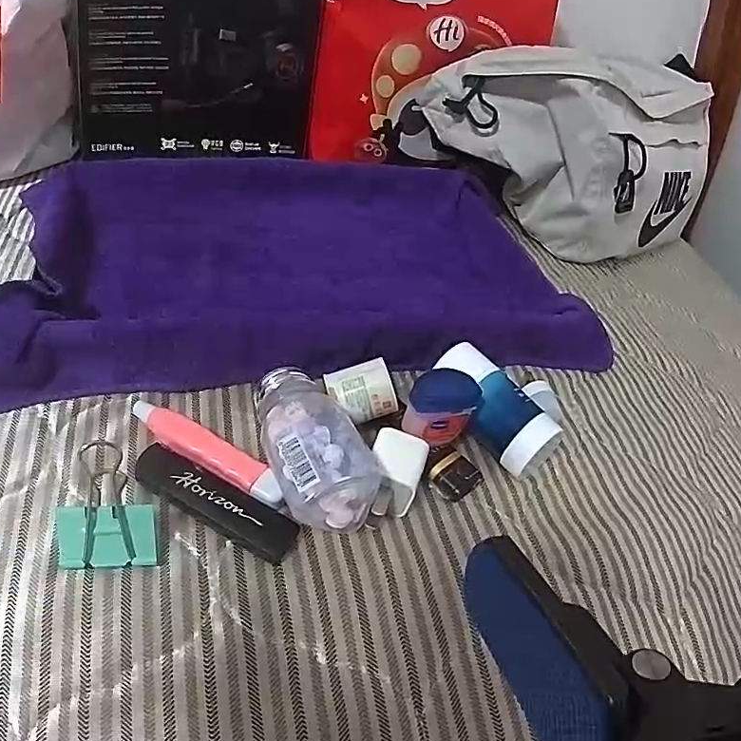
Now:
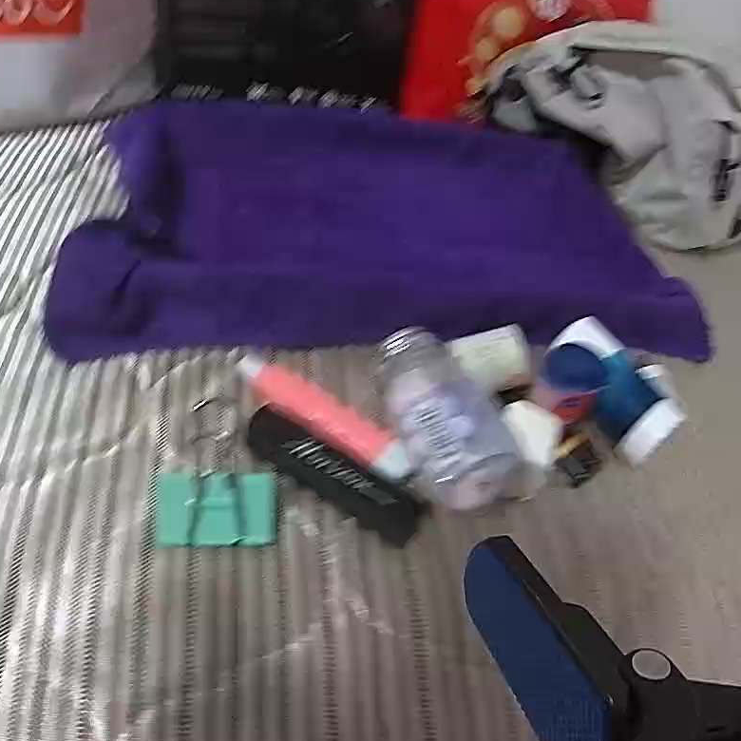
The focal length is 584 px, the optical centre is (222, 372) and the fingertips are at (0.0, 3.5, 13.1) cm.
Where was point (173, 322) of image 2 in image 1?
[76, 373]
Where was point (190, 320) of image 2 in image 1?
[92, 370]
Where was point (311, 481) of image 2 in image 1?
[194, 507]
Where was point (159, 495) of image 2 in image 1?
[59, 526]
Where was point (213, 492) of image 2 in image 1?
[105, 521]
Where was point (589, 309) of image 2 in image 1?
[470, 333]
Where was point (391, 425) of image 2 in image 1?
[269, 454]
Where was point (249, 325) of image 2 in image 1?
[146, 371]
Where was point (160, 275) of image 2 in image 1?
[63, 332]
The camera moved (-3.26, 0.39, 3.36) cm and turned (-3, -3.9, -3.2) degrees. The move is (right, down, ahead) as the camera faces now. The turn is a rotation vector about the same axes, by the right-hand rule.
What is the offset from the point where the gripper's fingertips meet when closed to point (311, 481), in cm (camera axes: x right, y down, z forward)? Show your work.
Match in image 1: (194, 507)
Lens distortion: small
Without the rotation = (194, 507) rotated by (3, 3.9, 3.2) degrees = (227, 474)
Parallax in x = 227 - 311 = -84 px
Pixels from centre = 227 - 222 = 5 px
Depth = (focal length × move right - pixels from centre × move ahead) / parallax = (584 × (-3.26) - 5 × 3.36) / (-84) = (-1903.84 - 16.8) / (-84) = -1920.64 / (-84) = 22.9 cm
Right of the camera = (x - centre x) × depth / focal length = (311 - 222) × 22.9 / 584 = 3.5 cm
Down from the camera = (y - centre y) × depth / focal length = (481 - 372) × 22.9 / 584 = 4.3 cm
From the fingertips = (right, down, depth) - fingertips = (3.5, 4.3, 22.9) - (0.0, 3.5, 13.1) = (3.5, 0.8, 9.8) cm
Between the fingers? no
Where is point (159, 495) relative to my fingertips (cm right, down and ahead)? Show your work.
Match in image 1: (59, 526)
Lens distortion: too large to triangulate
Depth ≈ 20.5 cm
Right of the camera = (x - centre x) × depth / focal length = (159 - 222) × 20.5 / 584 = -2.2 cm
Down from the camera = (y - centre y) × depth / focal length = (495 - 372) × 20.5 / 584 = 4.3 cm
From the fingertips = (right, down, depth) - fingertips = (-2.2, 4.3, 20.5) - (0.0, 3.5, 13.1) = (-2.2, 0.8, 7.4) cm
Between the fingers? no
